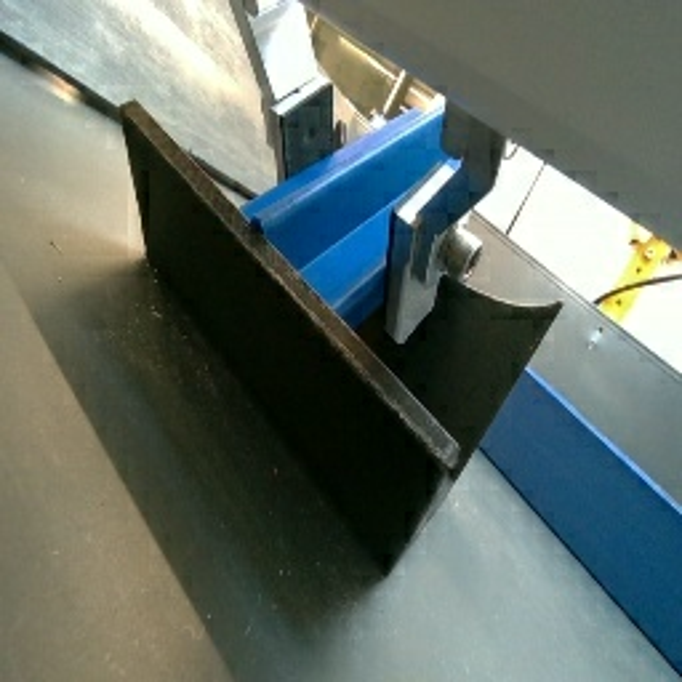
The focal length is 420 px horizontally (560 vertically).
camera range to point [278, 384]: 4 in
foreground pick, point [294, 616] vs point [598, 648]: point [294, 616]
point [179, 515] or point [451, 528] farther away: point [451, 528]
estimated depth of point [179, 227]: 5 in
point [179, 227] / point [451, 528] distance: 5 in
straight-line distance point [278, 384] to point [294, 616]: 2 in
